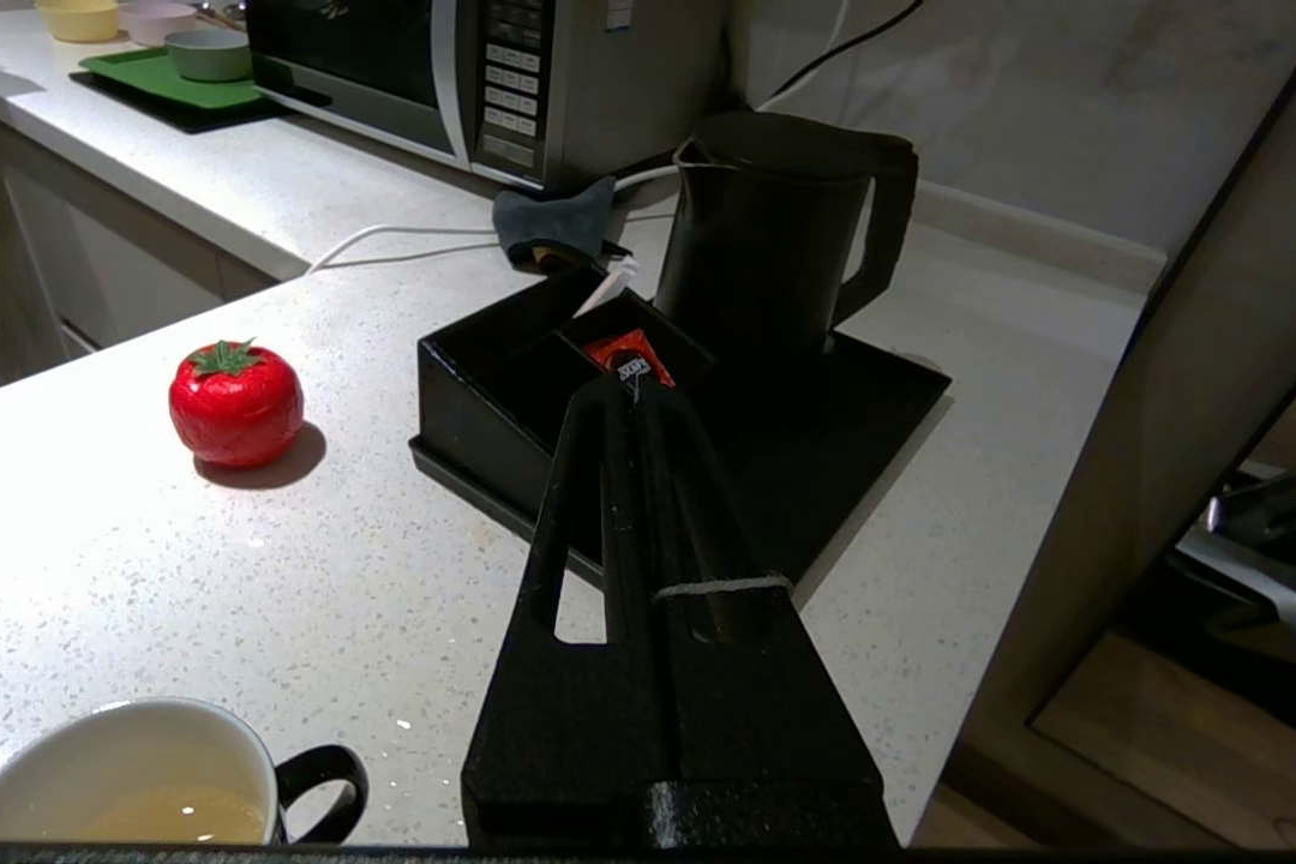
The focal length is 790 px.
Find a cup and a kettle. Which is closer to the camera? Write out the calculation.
Cup: pixel (153, 772), depth ~ 25.8 cm
Kettle: pixel (781, 169), depth ~ 46.2 cm
Comparison: 25.8 < 46.2
Closer: cup
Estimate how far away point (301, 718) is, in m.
0.359
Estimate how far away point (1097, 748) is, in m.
1.276
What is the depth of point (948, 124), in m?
0.866
